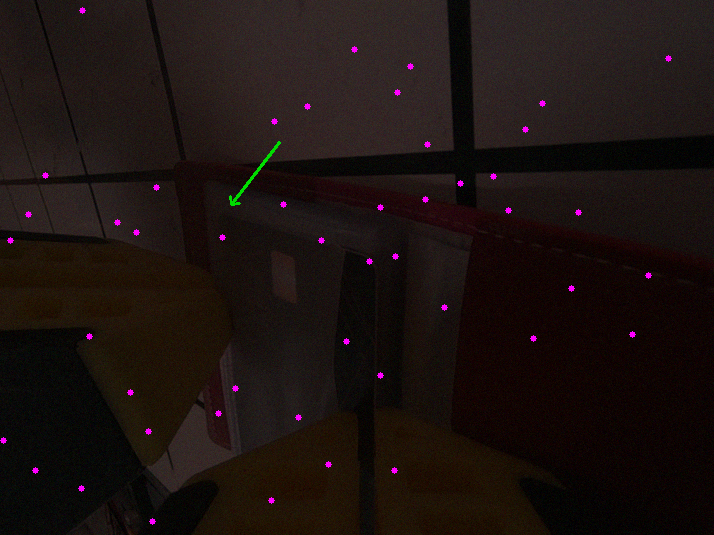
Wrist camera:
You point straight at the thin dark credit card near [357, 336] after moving 0.002 m to the left and 0.019 m up.
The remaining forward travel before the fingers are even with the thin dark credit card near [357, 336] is 0.009 m.
